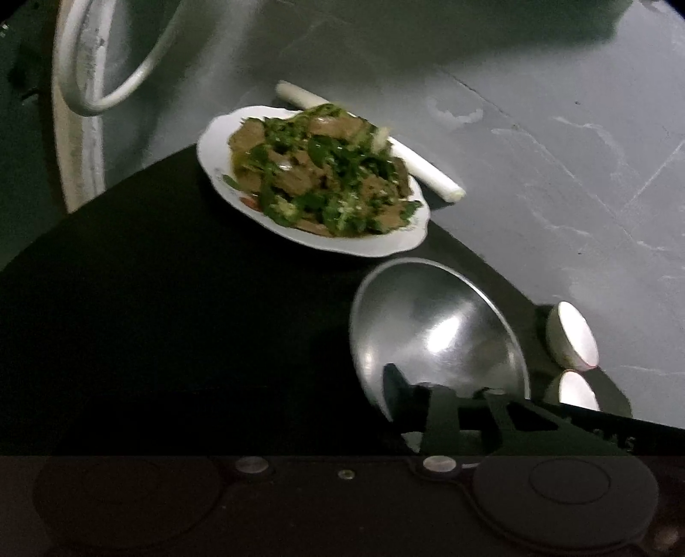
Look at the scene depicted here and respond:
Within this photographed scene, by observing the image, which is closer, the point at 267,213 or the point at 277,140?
the point at 267,213

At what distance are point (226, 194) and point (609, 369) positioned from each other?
0.523m

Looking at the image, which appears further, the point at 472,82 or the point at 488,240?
the point at 488,240

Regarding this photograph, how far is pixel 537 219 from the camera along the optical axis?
0.929ft

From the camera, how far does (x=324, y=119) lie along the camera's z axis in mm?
202

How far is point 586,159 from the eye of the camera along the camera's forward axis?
0.721 ft

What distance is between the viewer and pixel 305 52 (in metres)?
0.261

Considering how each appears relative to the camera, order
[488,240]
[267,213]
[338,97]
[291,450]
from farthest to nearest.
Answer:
[488,240] > [338,97] > [267,213] > [291,450]

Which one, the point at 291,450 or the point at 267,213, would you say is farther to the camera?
the point at 267,213

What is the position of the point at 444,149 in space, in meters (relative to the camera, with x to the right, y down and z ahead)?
(0.097, -0.142, 0.282)

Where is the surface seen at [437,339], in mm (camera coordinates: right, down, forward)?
(59, 30, 199)

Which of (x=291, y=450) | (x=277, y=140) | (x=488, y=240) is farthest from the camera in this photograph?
(x=488, y=240)

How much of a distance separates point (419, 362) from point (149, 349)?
0.157 metres

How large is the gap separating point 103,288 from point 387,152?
218 millimetres

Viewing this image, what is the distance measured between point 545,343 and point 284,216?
0.995 ft

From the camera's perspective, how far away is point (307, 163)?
198 mm

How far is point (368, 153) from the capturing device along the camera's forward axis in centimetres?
21.1

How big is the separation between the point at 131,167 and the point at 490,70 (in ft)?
1.800

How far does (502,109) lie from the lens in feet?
0.759

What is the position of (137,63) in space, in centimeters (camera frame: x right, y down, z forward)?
(-27.0, -29.6, 26.2)

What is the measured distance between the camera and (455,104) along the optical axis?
0.248 metres

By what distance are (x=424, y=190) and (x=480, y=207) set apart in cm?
6.2

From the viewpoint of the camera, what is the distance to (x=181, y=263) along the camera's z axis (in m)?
0.179
